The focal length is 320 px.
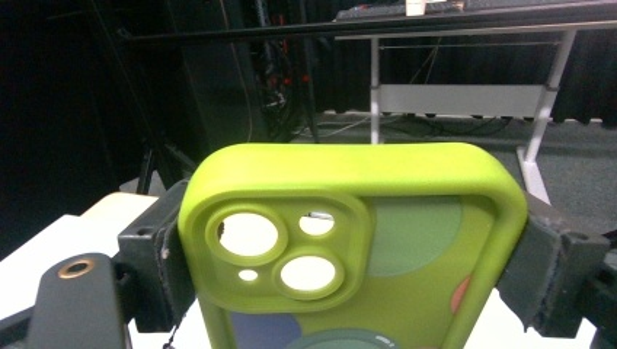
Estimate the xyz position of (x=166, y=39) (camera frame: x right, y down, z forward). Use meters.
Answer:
(-0.528, -0.500, 1.176)

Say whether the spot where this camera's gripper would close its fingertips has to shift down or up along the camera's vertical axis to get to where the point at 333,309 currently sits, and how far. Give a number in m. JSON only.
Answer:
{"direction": "down", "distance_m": 0.029}

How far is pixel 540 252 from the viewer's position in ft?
0.228

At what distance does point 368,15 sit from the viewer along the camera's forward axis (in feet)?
3.907

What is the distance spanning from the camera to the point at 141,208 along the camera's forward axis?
58.4 centimetres

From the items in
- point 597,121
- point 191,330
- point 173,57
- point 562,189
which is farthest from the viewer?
point 597,121

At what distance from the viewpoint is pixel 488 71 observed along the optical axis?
5.823 ft

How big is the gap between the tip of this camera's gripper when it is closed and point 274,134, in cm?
182.6

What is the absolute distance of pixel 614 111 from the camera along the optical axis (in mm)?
1788

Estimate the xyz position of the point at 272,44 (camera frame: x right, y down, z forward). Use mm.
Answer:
(-220, -811, 1979)

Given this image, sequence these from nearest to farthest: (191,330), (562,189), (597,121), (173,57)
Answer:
(191,330), (173,57), (562,189), (597,121)

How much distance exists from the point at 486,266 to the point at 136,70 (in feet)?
5.120

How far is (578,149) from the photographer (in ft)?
5.457

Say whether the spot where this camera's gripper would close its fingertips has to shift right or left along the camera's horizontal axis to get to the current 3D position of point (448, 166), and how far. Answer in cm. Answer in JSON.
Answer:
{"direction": "right", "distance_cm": 2.1}

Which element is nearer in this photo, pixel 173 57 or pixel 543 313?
pixel 543 313

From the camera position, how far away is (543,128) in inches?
56.70

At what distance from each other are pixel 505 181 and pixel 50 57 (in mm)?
1491

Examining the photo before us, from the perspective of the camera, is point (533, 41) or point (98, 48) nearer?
point (98, 48)

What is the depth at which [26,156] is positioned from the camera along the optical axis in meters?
1.088

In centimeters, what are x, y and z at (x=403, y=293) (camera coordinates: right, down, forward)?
(2.5, 3.1, 8.2)

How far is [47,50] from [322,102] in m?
1.588

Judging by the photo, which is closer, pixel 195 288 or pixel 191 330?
pixel 195 288

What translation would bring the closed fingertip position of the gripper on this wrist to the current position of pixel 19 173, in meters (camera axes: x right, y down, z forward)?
(-0.991, -0.006, 0.958)

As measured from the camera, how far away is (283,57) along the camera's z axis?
200.9cm

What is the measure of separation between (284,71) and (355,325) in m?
2.099

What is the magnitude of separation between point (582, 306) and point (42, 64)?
58.66 inches

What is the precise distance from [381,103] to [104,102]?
4.327 ft
